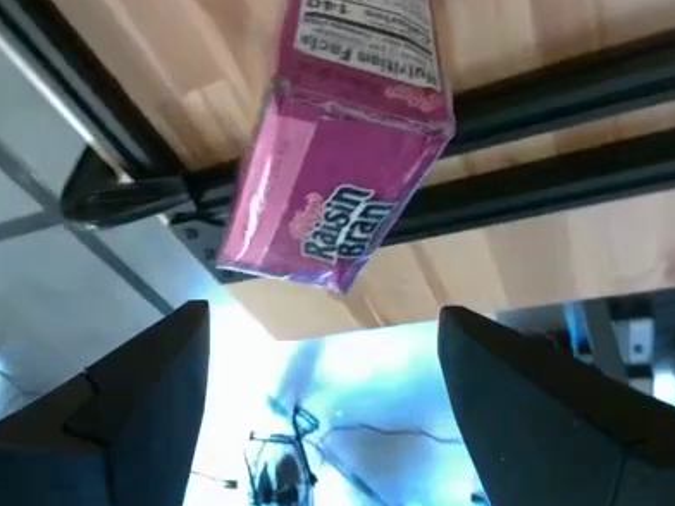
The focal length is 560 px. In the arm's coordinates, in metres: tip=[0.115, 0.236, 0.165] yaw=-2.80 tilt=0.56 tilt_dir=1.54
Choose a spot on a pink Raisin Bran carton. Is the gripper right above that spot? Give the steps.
Pink Raisin Bran carton: at (343, 140)
Spot straight below the gripper: (352, 191)
Error right in the image ≈ -0.004 m
Error up in the image ≈ 0.015 m
Image right, in the arm's axes = (cos(yaw), sin(yaw)) = (cos(-2.80), sin(-2.80)) = (-0.942, -0.335)
Image up, in the arm's axes = (-sin(yaw), cos(yaw)) = (0.335, -0.942)
Move = error right × image right + error up × image up = -0.004 × (-0.942, -0.335) + 0.015 × (0.335, -0.942) = (0.009, -0.013) m
New position = tip + move = (0.115, 0.236) + (0.009, -0.013) = (0.124, 0.223) m
Length of the move = √(0.009² + (-0.013)²) = 0.016 m
Lined up (within 0.02 m)? 0.016 < 0.02, so yes
